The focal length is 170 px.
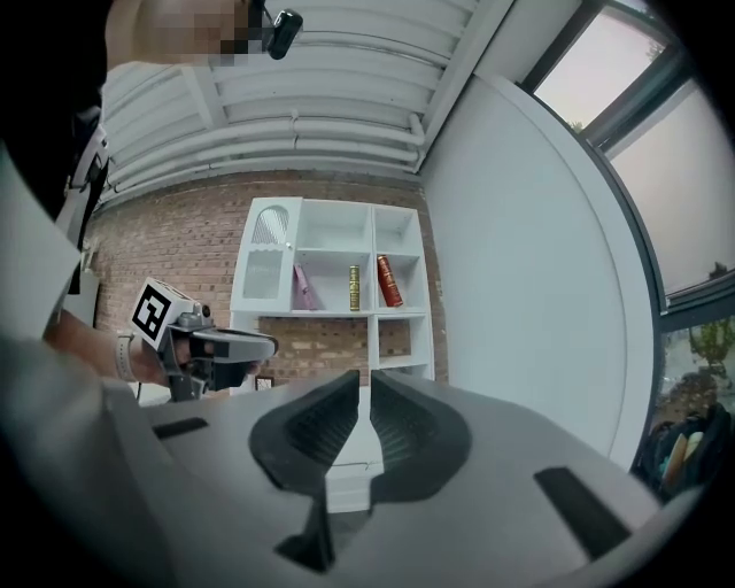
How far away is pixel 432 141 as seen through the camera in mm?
1198

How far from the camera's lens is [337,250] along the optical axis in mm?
879

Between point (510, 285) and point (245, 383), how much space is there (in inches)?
57.40

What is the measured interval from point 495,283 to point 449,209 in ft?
2.218

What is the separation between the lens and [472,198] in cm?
91.7

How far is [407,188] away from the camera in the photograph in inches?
58.43

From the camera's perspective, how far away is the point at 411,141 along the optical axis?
1.064 meters

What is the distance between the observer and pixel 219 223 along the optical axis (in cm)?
109.1

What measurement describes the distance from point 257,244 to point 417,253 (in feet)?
2.873

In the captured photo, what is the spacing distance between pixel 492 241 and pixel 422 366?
2.569 ft

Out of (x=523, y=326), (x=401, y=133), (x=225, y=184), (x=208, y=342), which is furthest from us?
(x=225, y=184)

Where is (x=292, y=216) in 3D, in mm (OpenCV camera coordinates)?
(-392, -389, 860)

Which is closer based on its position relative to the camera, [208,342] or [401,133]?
[208,342]

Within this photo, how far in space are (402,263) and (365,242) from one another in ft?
0.842

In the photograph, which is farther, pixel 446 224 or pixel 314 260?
pixel 446 224

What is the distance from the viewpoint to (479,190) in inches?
33.47

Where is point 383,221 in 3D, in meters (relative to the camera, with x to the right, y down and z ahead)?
(0.120, -0.447, 1.105)

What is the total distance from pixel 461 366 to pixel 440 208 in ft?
3.947

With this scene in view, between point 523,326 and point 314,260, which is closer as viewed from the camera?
point 523,326

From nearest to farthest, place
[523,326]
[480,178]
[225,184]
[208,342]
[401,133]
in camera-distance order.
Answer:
[208,342], [523,326], [480,178], [401,133], [225,184]

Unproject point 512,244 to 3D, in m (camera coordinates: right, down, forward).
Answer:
(0.713, -0.214, 0.675)

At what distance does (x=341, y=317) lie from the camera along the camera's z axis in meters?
1.100

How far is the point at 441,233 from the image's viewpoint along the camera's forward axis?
1.283 metres
